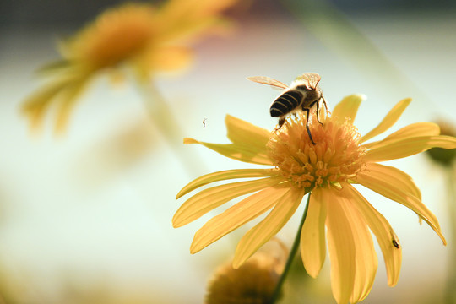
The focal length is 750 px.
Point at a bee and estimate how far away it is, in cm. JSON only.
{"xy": [295, 97], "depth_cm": 12.8}
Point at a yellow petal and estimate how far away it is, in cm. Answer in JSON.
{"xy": [217, 198], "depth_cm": 12.0}
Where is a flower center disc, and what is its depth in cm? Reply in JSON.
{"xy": [318, 155], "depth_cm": 12.6}
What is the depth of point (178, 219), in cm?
11.6
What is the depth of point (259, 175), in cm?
12.5
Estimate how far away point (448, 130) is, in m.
0.163
